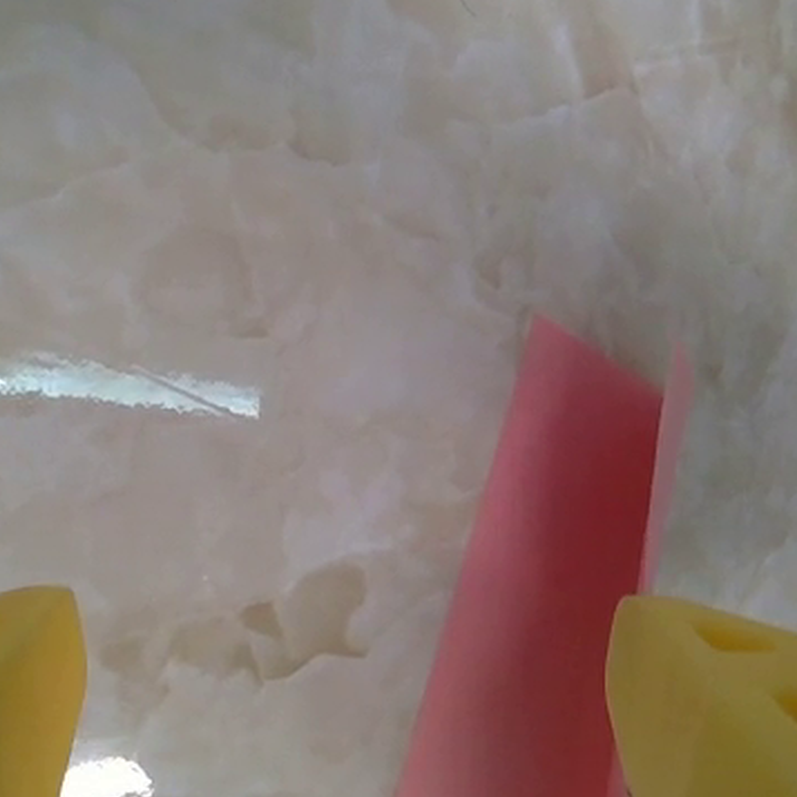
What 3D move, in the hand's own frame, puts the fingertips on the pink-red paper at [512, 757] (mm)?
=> right by 55, then down by 186, then forward by 125
